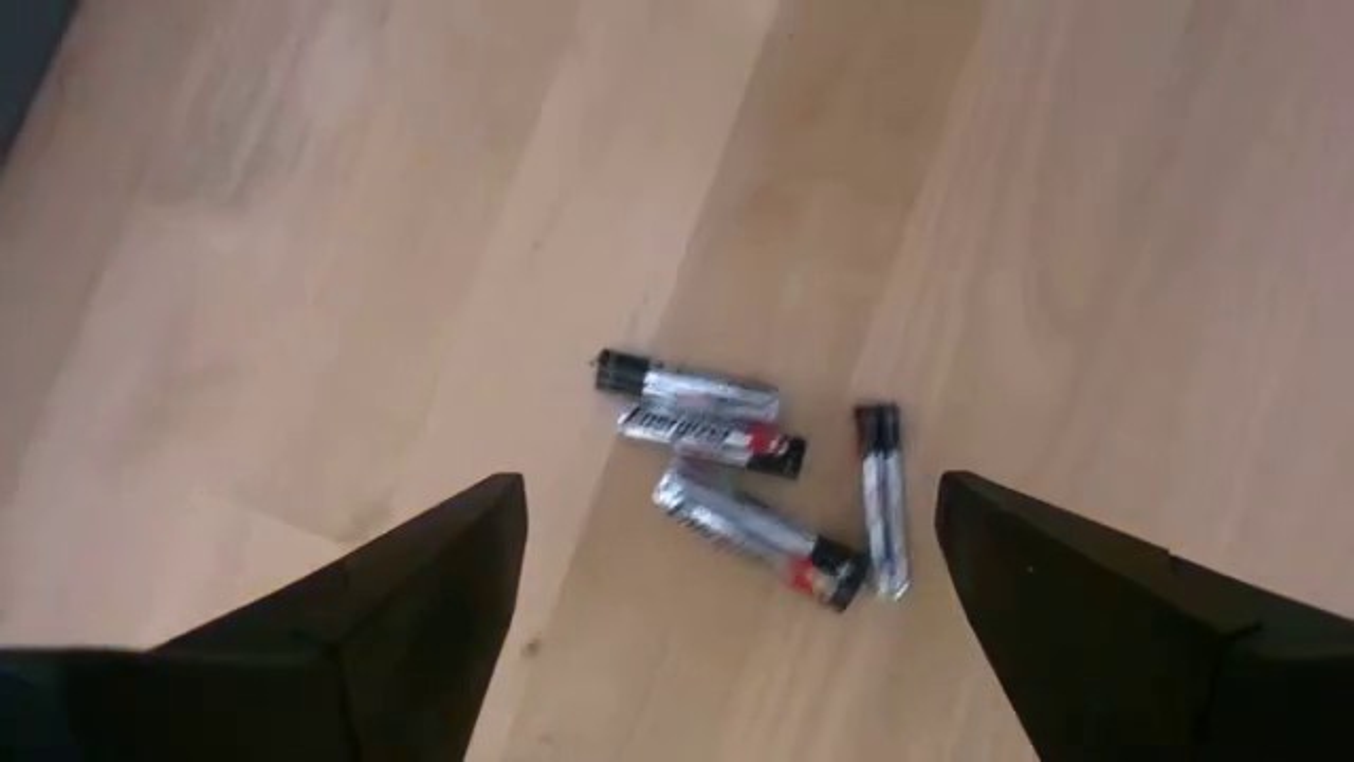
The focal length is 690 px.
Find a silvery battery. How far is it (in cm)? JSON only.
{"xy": [819, 568], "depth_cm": 15.0}
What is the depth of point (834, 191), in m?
0.162
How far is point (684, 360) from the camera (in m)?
0.162
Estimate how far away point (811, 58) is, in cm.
16.5
